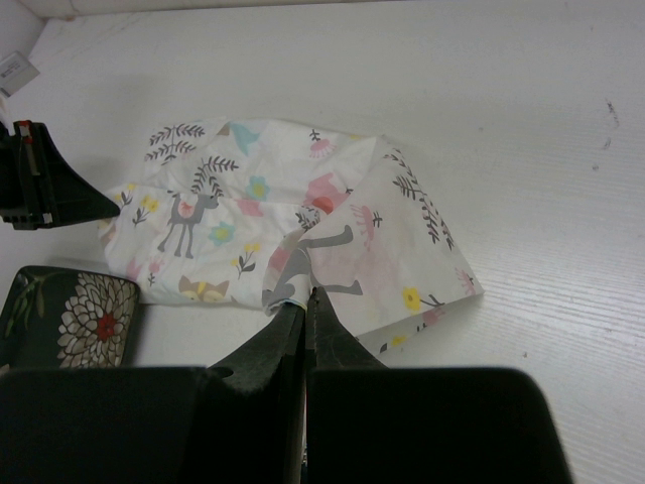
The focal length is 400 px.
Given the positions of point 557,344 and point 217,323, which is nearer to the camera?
point 557,344

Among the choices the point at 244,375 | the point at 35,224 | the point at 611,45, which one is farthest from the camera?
the point at 35,224

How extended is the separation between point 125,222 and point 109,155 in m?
0.128

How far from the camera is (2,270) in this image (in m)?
0.511

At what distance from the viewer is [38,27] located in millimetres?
680

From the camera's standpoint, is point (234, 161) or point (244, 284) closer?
point (244, 284)

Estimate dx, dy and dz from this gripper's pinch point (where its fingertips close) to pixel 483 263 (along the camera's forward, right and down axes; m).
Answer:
(0.160, 0.129, -0.005)

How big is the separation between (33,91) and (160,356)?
20.44 inches

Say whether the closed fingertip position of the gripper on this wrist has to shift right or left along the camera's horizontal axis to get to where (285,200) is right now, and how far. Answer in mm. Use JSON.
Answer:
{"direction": "left", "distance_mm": 30}

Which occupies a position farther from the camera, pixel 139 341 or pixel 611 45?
pixel 139 341

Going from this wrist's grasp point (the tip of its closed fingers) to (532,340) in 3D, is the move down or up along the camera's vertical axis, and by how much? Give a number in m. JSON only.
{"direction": "down", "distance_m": 0.049}

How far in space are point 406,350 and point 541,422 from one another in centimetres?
29.0

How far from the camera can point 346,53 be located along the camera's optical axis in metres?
0.421

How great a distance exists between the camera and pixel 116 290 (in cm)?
40.5

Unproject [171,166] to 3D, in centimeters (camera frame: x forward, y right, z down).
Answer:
(42.3, -16.3, -8.3)

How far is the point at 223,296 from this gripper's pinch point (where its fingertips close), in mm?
230

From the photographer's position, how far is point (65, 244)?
0.484m

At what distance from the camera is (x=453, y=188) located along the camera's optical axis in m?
0.335

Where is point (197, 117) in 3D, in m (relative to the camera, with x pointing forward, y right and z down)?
(0.470, -0.151, -0.151)

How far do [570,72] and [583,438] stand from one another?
0.931 feet

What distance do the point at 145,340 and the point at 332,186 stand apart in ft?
0.800

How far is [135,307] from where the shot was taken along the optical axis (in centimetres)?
38.4

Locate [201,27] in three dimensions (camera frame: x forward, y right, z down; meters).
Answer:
(0.523, -0.163, -0.288)

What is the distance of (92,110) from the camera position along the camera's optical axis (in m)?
0.551

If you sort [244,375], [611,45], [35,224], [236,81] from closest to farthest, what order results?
[244,375]
[611,45]
[35,224]
[236,81]

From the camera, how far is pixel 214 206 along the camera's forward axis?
392mm

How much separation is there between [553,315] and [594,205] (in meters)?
0.089
